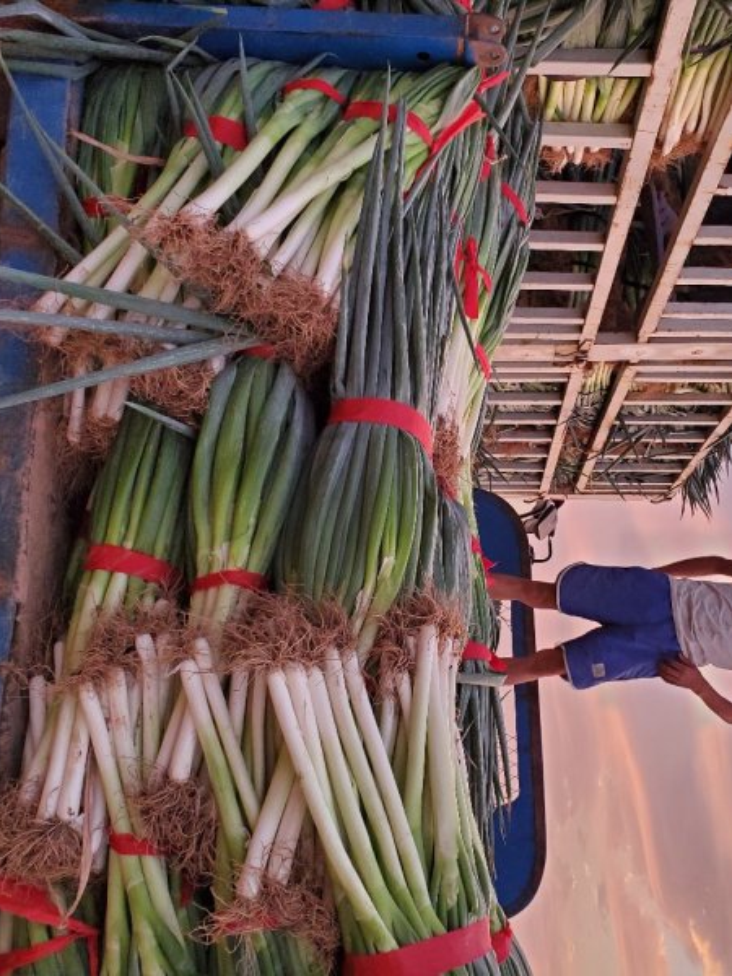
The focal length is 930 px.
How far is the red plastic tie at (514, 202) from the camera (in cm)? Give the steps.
Edge pixels: (502, 182), (530, 224)
Physical span ≈ 11.0 cm
Span in the image = √((530 − 502)² + (224 − 182)²) = 50 px
Distance = focal length × physical span ÷ span in the image = 930 × 11.0 ÷ 50 = 204.6 cm
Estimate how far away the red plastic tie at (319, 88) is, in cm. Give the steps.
Edge pixels: (285, 84), (346, 99)
Physical span ≈ 10.6 cm
Span in the image = √((346 − 285)² + (99 − 84)²) = 63 px
Distance = focal length × physical span ÷ span in the image = 930 × 10.6 ÷ 63 = 156.5 cm
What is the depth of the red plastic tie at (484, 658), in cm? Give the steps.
Edge pixels: (463, 649), (507, 665)
Physical span ≈ 9.3 cm
Span in the image = √((507 − 463)² + (665 − 649)²) = 47 px
Distance = focal length × physical span ÷ span in the image = 930 × 9.3 ÷ 47 = 184.0 cm
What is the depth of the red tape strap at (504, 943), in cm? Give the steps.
Edge pixels: (506, 923), (500, 962)
Physical span ≈ 6.2 cm
Span in the image = √((506 − 500)² + (962 − 923)²) = 39 px
Distance = focal length × physical span ÷ span in the image = 930 × 6.2 ÷ 39 = 147.8 cm
